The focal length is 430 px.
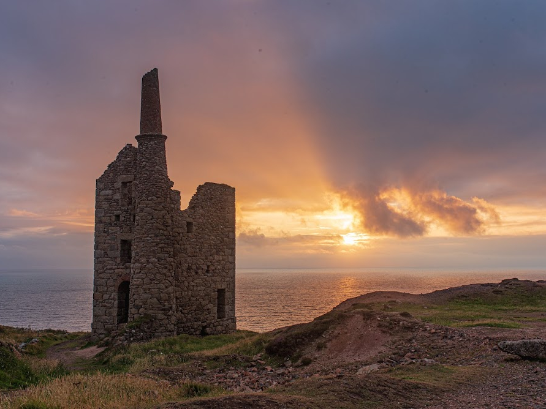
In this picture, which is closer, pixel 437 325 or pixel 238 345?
pixel 437 325

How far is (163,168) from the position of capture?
74.1 ft

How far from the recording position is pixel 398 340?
1446 centimetres

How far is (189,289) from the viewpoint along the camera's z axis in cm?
2390

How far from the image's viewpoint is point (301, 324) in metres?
17.9

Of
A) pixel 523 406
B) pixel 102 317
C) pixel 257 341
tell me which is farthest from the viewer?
pixel 102 317

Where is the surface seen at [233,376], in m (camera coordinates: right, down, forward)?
(-1.22, 5.34, 13.44)

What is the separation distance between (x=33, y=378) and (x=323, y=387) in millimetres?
9320

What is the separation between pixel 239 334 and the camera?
25.2 metres

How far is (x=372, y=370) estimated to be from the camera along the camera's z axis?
1189 cm

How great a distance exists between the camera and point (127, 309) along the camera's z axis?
23567mm

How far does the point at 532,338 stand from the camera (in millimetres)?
12767

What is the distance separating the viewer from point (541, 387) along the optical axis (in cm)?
928

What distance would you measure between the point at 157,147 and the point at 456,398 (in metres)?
18.3

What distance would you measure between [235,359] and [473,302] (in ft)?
56.7

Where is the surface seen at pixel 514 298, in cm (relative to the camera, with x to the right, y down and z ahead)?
(1481, 578, 2690)

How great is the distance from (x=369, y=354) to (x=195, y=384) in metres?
5.94

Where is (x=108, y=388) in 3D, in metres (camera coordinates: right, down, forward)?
(-3.84, 4.30, 10.05)

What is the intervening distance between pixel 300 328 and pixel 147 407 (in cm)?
970

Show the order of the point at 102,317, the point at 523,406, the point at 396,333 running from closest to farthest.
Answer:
the point at 523,406, the point at 396,333, the point at 102,317

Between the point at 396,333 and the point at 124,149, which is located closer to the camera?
the point at 396,333

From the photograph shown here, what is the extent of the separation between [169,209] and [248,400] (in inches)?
606

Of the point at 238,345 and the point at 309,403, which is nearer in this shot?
the point at 309,403
